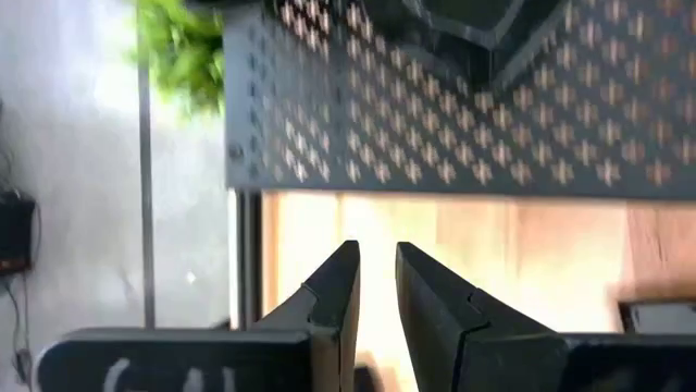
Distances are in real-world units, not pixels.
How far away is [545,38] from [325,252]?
0.868ft

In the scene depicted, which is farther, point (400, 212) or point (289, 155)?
point (400, 212)

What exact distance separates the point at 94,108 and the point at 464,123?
2.272 metres

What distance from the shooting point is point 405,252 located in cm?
9.7

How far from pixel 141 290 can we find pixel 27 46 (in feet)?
5.252

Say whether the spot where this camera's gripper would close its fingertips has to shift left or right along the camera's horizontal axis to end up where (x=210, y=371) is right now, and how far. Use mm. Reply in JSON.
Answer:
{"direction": "left", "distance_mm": 24}

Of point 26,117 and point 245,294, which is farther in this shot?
point 26,117

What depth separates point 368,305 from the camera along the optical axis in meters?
0.343

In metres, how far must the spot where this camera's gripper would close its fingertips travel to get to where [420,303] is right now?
0.031

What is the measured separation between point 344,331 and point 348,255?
0.107ft

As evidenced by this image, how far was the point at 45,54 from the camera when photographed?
6.531 ft

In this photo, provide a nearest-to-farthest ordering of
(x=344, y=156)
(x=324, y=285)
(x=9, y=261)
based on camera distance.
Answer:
(x=324, y=285), (x=344, y=156), (x=9, y=261)

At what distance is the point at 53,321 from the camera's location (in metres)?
2.146

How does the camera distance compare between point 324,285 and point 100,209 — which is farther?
point 100,209

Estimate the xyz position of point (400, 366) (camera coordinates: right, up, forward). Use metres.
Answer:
(0.047, -0.158, 0.332)

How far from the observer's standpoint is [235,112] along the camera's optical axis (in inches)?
8.58

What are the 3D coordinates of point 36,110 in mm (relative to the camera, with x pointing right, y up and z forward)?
(-1858, 524, 2059)

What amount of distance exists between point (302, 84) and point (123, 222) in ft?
6.637

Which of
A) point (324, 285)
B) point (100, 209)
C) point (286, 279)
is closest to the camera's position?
point (324, 285)

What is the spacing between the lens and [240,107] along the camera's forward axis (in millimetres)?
217

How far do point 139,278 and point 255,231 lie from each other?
1.782 m

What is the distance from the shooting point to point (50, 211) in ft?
6.826

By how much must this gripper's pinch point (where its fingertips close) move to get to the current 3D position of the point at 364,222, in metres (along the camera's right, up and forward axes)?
(0.003, -0.003, 0.230)

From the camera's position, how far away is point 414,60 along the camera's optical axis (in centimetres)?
17.7

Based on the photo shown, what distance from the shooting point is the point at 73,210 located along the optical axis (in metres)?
1.994

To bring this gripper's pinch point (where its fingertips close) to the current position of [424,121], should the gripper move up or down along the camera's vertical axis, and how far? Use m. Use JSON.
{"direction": "up", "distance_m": 0.058}

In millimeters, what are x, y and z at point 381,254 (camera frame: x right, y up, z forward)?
(29, -52, 335)
